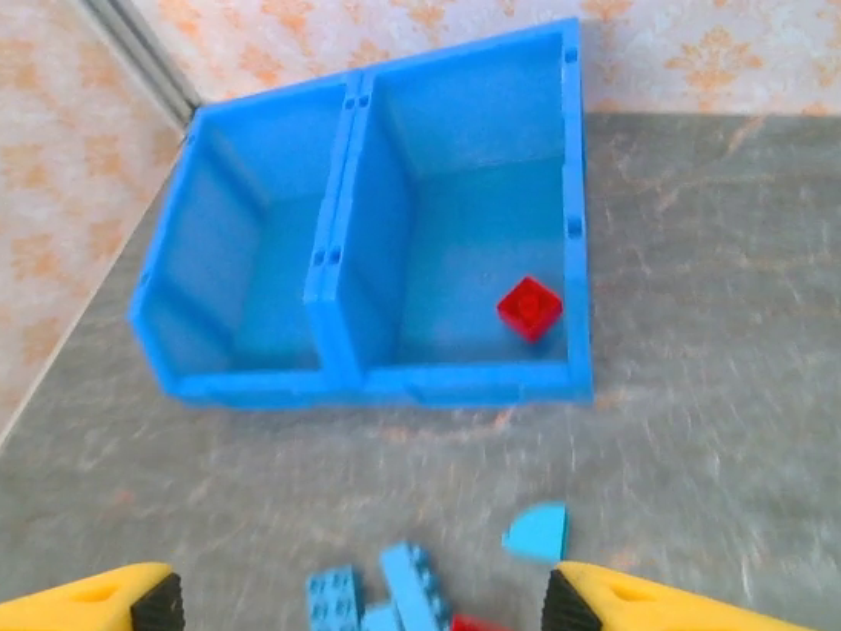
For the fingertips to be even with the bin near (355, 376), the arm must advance twenty-eight centimetres.
